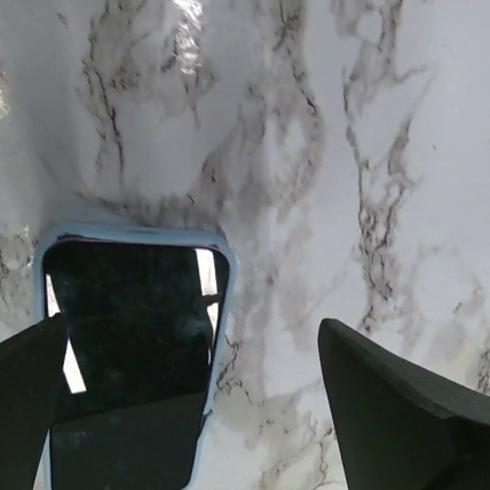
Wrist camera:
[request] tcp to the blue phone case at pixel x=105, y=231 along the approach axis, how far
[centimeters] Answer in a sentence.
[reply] In the pointing direction, the distance still to close between the jaws and the blue phone case at pixel x=105, y=231 is 3.2 cm.
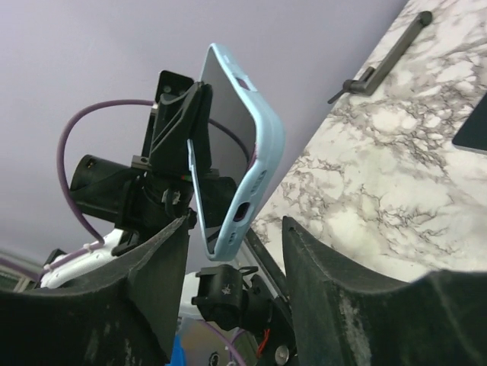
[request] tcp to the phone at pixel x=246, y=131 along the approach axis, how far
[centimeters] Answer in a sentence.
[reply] In the pointing direction, the distance still to close between the jaws and the phone at pixel x=246, y=131 is 1.6 cm.
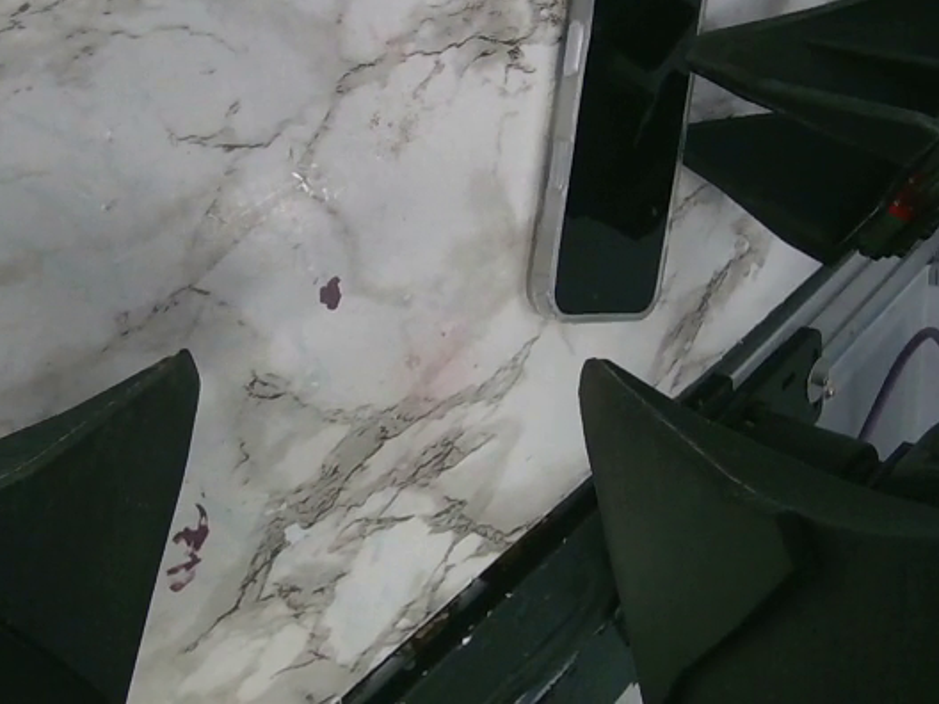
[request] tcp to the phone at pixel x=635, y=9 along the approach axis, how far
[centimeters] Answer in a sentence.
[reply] In the pointing direction, the distance still to close between the jaws and the phone at pixel x=635, y=9 is 16.2 cm.
